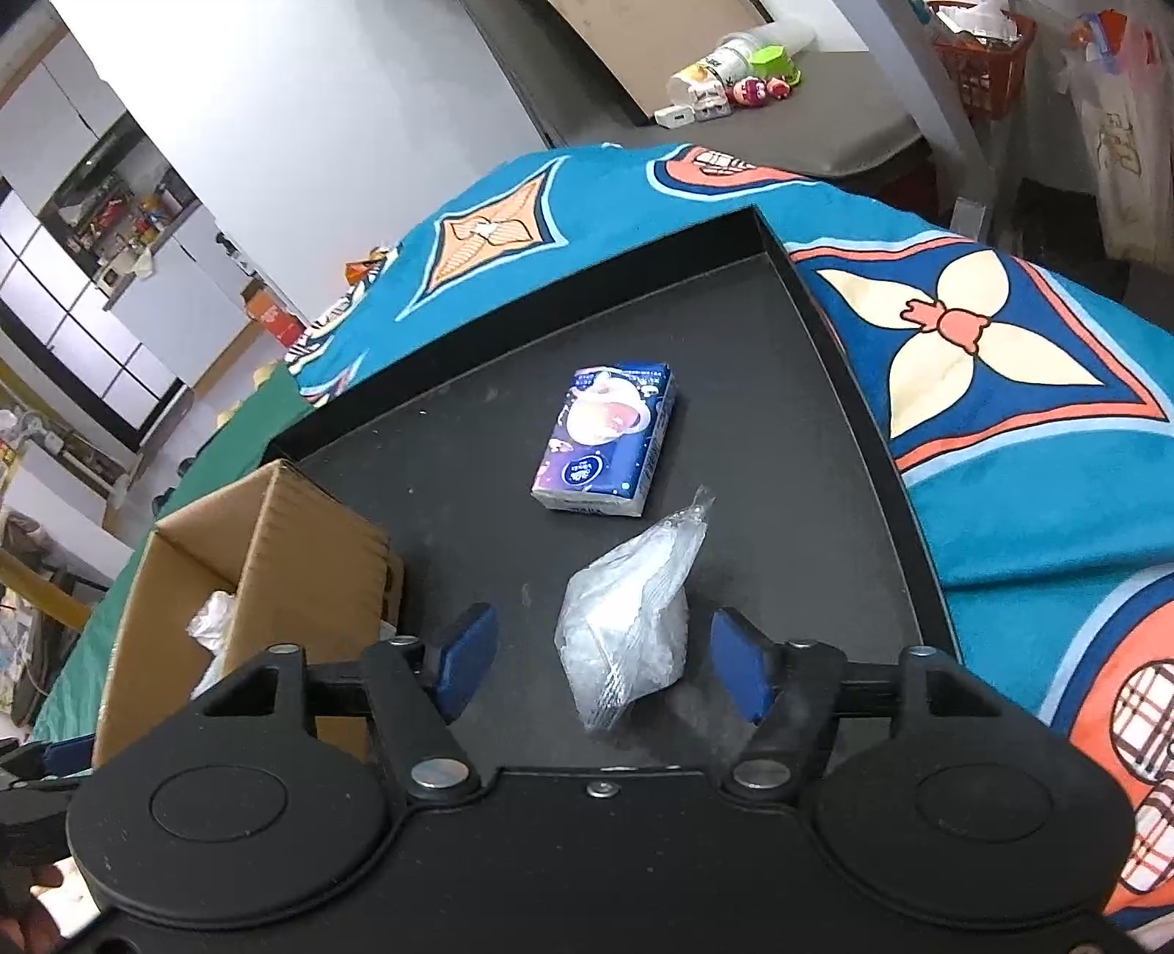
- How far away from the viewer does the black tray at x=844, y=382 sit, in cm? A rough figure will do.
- 19 cm
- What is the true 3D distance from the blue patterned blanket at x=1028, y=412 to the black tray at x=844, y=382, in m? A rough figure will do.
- 0.08 m
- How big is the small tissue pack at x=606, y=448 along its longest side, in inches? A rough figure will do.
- 3 in
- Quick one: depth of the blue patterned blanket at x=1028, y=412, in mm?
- 171 mm
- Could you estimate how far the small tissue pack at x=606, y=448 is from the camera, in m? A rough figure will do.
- 0.22 m
